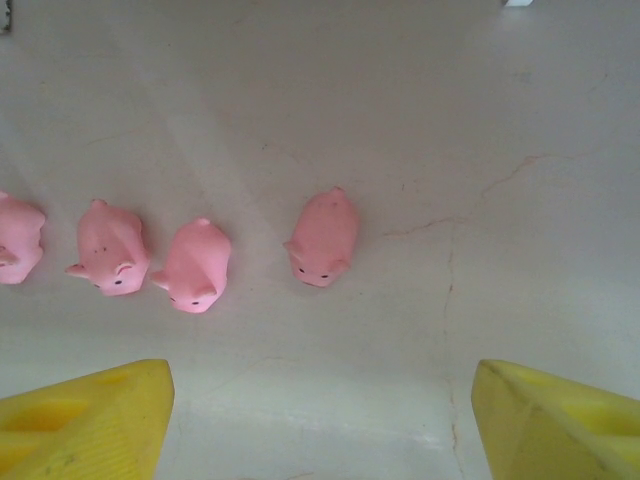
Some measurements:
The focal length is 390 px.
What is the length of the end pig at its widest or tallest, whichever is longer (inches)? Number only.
1.8
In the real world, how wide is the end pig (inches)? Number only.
1.2
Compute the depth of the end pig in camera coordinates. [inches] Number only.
7.1
